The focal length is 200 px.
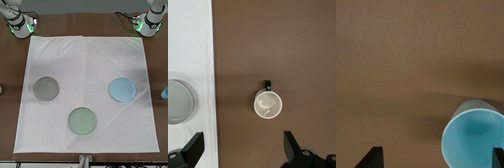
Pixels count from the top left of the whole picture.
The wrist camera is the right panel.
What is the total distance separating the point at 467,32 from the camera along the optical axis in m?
0.251

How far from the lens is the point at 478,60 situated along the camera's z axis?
254 mm

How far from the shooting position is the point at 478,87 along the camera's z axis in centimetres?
25.9

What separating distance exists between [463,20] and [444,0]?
0.035m

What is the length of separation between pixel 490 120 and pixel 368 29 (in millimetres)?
206

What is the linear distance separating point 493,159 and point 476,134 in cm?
13.0

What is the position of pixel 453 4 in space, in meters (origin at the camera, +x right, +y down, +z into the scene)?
(0.043, -0.101, 0.250)

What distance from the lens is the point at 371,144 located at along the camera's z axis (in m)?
0.304

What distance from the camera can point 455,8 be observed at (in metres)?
0.250

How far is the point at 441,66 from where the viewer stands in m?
0.265

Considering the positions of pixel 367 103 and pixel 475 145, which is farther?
pixel 367 103

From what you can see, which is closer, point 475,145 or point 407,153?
point 475,145

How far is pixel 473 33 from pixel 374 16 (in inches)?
5.25

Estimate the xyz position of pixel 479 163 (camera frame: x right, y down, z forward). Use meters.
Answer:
(0.067, 0.089, 0.215)

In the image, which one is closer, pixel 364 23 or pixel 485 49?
pixel 485 49

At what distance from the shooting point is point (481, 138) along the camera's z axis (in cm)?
26.1

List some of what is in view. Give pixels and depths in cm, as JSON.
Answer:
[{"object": "cup", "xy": [481, 146], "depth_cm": 24.6}]

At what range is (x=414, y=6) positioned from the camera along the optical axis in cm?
26.0
